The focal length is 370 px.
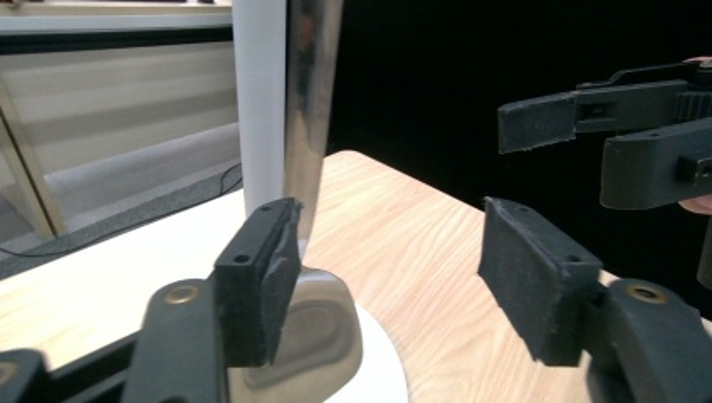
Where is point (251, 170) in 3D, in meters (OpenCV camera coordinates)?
(-0.048, -0.014, 0.165)

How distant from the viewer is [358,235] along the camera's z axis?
0.458 metres

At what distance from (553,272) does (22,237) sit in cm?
171.5

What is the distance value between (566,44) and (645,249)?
496 mm

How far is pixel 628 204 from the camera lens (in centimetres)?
12.0

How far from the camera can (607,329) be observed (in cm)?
6.5

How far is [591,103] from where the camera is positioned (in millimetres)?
185

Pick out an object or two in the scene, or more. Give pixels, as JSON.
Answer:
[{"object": "spoon", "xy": [313, 126]}]

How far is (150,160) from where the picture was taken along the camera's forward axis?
1586mm

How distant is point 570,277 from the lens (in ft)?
0.227

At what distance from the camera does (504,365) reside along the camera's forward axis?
32.5 centimetres

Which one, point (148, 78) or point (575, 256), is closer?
point (575, 256)

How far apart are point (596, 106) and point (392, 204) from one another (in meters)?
0.353

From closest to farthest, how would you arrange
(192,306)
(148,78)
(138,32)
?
(192,306) < (138,32) < (148,78)

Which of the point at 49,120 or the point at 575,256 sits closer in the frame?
the point at 575,256

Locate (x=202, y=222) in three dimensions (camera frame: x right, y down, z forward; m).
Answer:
(-0.188, 0.025, 0.445)

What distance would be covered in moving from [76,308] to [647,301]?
409mm

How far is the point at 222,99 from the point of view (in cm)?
158.6
